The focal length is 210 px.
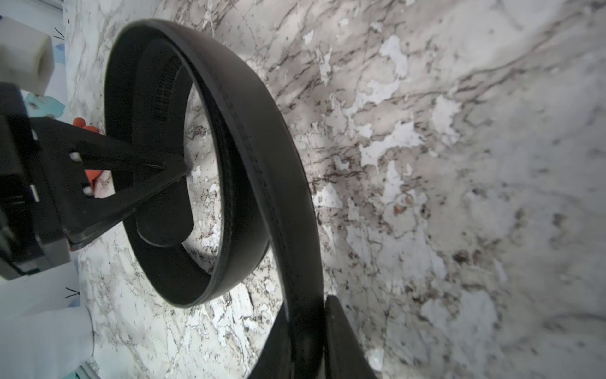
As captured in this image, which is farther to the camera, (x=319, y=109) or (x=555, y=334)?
(x=319, y=109)

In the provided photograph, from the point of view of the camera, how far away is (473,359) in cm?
7.9

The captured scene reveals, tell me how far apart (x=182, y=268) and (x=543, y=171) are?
22.2cm

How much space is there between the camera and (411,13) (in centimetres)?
8.7

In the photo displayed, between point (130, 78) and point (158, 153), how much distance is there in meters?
0.049

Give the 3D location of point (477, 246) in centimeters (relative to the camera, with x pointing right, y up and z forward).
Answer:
(6.3, -2.0, 7.7)

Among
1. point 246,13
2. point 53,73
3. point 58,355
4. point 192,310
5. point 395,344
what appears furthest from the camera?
point 53,73

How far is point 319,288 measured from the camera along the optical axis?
79mm

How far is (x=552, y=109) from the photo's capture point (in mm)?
66

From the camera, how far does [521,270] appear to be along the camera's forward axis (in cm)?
7.1

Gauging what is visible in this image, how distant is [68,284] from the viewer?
46.4 centimetres

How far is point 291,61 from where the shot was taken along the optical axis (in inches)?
4.80

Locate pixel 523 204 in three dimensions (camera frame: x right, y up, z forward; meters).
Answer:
(0.073, -0.005, 0.070)

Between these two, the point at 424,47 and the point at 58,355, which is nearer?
the point at 424,47

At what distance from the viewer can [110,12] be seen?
11.47 inches

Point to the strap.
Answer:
(262, 164)

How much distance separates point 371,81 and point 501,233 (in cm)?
7.5

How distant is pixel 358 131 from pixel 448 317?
8.0 centimetres
